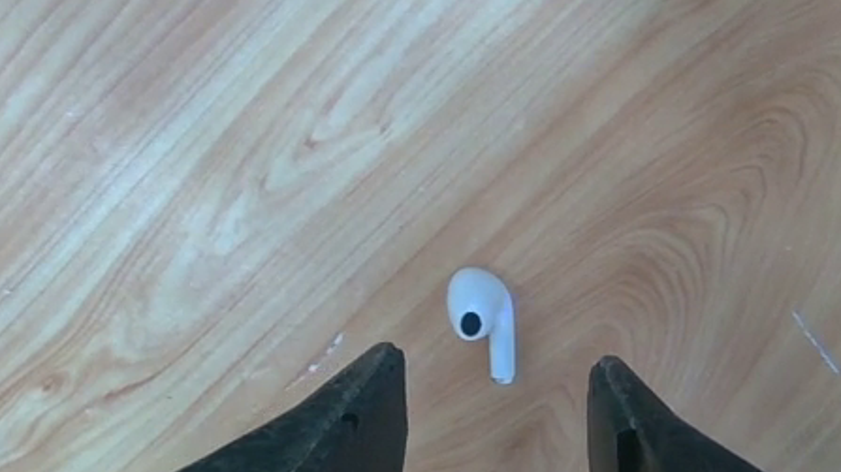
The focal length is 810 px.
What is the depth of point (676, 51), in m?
0.200
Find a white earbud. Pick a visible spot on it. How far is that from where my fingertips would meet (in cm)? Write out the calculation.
Where the fingertips would meet: at (493, 371), depth ≈ 14.9 cm
White earbud: at (476, 292), depth ≈ 20.0 cm
Ahead = object depth − fingertip depth = 20.0 − 14.9 = 5.1 cm
Right of the fingertips ≈ -0.6 cm
Down from the fingertips ≈ -1.3 cm
Distance = √(ahead² + right² + down²) = √(5.1² + (-0.6)² + (-1.3)²) = 5.3 cm
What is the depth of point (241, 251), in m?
0.198
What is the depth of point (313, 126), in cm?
19.4
